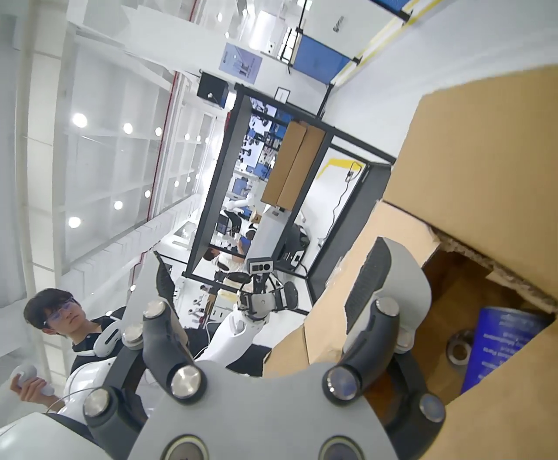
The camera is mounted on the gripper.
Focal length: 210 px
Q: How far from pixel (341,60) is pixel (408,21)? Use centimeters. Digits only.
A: 100
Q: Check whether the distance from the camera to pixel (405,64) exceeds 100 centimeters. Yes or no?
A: Yes
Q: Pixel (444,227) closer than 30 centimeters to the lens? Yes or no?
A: Yes
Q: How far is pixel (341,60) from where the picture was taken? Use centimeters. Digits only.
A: 246
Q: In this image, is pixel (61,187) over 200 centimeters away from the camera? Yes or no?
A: Yes
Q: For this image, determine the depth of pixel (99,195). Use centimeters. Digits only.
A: 397
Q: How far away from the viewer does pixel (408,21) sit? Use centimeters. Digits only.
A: 157
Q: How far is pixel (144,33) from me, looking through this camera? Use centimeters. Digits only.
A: 295
